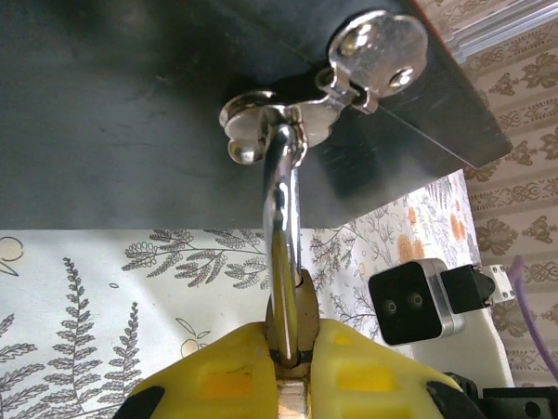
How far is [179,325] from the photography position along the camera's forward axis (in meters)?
0.145

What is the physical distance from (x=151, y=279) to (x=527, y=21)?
0.811m

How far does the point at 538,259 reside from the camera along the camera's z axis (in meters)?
0.599

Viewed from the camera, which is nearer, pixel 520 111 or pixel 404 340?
pixel 404 340

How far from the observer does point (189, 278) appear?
15.3cm

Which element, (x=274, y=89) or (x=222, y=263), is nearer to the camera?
(x=274, y=89)

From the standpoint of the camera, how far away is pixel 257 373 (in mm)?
68

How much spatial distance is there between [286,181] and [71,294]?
0.093 m

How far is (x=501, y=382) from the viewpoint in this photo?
0.545ft

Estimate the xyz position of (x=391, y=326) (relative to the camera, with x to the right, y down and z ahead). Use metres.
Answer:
(0.063, 0.065, 0.200)

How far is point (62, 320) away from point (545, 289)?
704 mm

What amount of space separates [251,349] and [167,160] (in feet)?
0.155

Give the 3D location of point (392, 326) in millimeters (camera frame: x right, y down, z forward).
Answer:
(63, 65, 199)

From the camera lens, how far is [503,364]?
169mm

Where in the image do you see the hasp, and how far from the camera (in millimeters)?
(266, 117), 68 millimeters

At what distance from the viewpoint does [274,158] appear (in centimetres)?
6.3

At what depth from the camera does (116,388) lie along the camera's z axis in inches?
4.78

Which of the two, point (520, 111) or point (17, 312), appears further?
point (520, 111)
